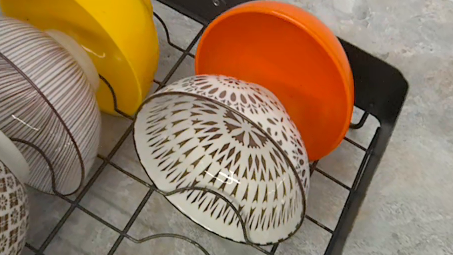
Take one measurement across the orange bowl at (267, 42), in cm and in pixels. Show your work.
Physical size: about 10.3 cm
Edge pixels: (218, 16), (351, 118)
Size in pixels = sqrt((351 - 218)^2 + (118 - 16)^2) = 168 px
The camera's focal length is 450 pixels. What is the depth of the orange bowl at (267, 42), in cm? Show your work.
Distance = focal length * physical size / size in pixels = 450 * 10.3 / 168 = 27.6 cm
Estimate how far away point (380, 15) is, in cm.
43.2
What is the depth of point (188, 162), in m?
0.31
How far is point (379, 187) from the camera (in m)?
0.35
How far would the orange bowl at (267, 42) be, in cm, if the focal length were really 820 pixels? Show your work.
Distance = focal length * physical size / size in pixels = 820 * 10.3 / 168 = 50.3 cm
